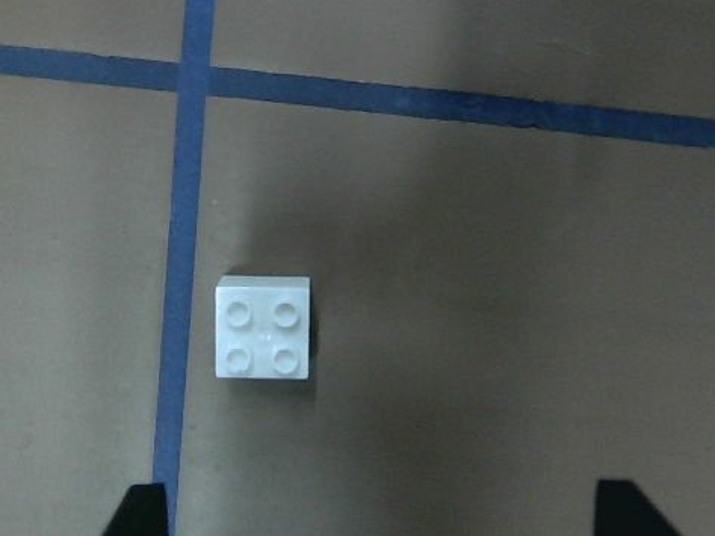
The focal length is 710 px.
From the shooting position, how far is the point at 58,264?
0.744 feet

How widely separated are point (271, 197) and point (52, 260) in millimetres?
74

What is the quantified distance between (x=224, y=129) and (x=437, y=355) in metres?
0.102

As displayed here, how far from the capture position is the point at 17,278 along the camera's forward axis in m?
0.227

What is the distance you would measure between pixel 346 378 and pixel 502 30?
122mm

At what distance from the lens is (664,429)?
0.804 ft

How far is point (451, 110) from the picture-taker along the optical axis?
22.1 cm

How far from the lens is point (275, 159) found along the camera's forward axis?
0.223 meters

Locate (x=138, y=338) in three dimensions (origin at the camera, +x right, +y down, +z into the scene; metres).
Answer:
(-0.072, 0.023, 0.233)

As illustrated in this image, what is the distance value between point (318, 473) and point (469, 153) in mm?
120

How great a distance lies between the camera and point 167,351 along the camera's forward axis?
0.772 feet

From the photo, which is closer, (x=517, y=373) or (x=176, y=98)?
(x=176, y=98)

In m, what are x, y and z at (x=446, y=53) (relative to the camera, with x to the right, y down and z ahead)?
(0.027, -0.066, 0.216)

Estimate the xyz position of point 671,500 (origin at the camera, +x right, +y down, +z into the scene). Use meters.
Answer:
(0.109, 0.081, 0.252)

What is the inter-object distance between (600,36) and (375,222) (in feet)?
0.295

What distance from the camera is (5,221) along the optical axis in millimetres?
225

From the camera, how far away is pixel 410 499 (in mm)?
253

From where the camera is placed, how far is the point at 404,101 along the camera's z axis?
22.0 centimetres

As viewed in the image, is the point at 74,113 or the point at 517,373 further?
the point at 517,373

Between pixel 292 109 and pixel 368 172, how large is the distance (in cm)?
3.1
